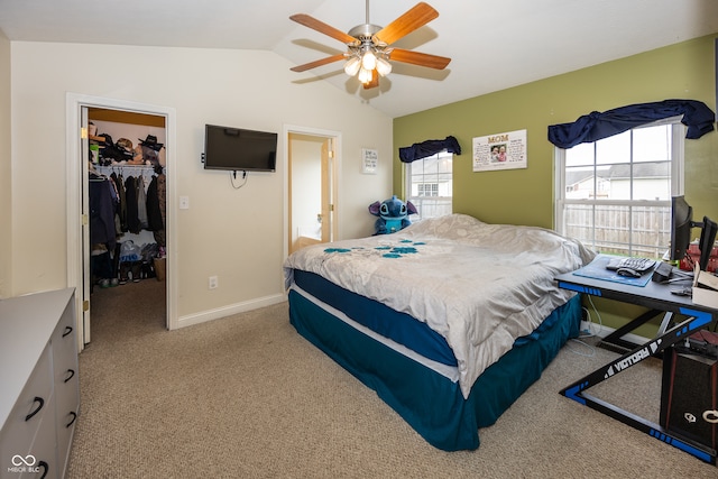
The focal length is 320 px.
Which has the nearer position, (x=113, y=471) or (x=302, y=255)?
(x=113, y=471)

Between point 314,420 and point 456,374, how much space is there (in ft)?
2.80

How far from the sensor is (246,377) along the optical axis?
2.26 metres

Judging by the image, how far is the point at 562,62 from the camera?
2.85 metres

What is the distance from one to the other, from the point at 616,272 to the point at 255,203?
3141 mm

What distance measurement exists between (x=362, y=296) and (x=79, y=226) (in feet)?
7.77

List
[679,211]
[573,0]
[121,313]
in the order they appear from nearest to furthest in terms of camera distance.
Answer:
[679,211], [573,0], [121,313]

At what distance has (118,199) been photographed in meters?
4.27

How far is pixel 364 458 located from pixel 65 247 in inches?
107

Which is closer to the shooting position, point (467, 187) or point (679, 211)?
point (679, 211)

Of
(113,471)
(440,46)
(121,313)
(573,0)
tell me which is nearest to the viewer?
(113,471)

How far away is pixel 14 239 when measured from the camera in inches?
94.5

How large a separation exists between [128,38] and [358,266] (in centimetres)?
256

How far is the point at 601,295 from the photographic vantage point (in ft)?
5.73

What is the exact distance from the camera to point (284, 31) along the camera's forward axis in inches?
119

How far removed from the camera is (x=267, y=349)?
267 centimetres

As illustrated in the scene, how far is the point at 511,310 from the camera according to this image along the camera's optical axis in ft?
5.85

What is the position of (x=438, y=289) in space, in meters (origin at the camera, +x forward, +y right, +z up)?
(1.72, 0.42, -0.27)

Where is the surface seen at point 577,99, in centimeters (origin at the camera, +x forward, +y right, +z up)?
(293, 197, 127)

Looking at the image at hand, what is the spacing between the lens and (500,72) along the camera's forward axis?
10.4 ft

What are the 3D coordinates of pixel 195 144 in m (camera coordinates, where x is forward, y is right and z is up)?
(3.08, -1.55, 0.91)

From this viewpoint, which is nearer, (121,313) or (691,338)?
(691,338)

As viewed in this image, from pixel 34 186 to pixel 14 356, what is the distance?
77.7 inches
